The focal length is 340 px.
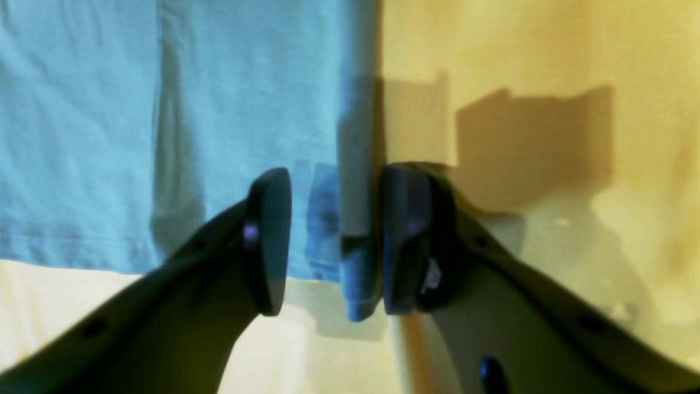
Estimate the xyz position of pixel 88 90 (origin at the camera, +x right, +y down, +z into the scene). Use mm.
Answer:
(-122, -49, 153)

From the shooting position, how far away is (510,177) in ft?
0.386

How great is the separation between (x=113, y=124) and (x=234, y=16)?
79 mm

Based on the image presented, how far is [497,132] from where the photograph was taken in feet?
0.378

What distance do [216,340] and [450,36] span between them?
4.52 inches

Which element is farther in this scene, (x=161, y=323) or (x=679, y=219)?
(x=679, y=219)

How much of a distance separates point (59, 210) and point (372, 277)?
16.9 centimetres

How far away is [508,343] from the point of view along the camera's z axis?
0.068 meters

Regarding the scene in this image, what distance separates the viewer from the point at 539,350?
2.39 inches

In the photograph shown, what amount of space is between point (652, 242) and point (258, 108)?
146 millimetres

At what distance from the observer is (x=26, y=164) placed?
6.79 inches

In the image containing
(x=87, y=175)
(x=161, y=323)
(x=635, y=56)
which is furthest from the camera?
(x=87, y=175)

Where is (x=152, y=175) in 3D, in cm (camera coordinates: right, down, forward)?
(-9.2, -1.0, 15.3)

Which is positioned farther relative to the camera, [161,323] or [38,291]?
[38,291]

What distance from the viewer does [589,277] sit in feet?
0.384

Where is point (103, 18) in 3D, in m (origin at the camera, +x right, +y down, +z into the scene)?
(-0.107, -0.077, 0.143)

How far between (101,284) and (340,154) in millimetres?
153

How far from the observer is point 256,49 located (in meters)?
0.128

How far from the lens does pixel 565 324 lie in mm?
58

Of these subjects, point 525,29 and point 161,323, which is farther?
point 525,29

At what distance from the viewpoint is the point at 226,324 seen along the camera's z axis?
8.3cm

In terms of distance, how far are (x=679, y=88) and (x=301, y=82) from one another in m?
0.119

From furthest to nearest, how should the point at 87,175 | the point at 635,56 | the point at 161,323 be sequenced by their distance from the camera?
the point at 87,175
the point at 635,56
the point at 161,323
